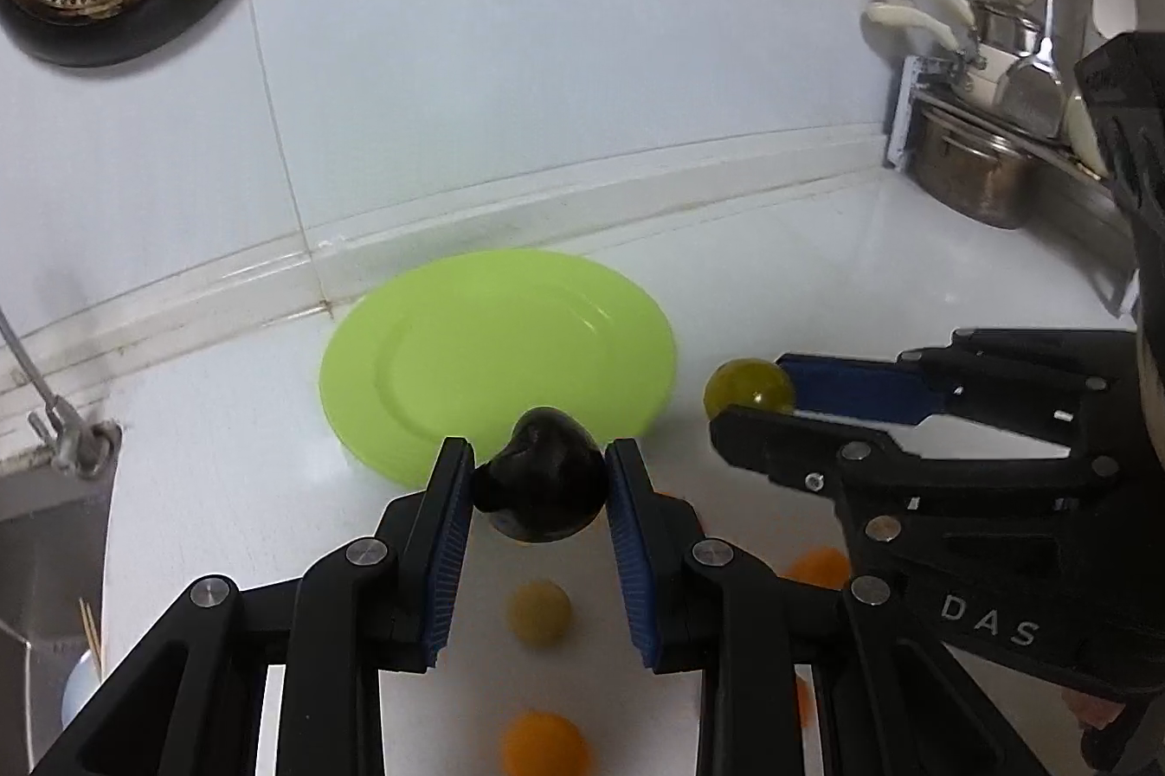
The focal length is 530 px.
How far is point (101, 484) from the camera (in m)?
0.261
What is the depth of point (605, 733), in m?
0.161
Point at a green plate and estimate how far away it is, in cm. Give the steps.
Pixel: (469, 342)
Edges: (321, 399), (666, 318)
Span in pixels = √((666 − 321)² + (399 − 318)²) = 354 px
Actual span ≈ 21.8 cm
Depth = focal length × actual span ÷ span in pixels = 530 × 21.8 ÷ 354 = 32.6 cm
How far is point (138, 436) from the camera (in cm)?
29.0
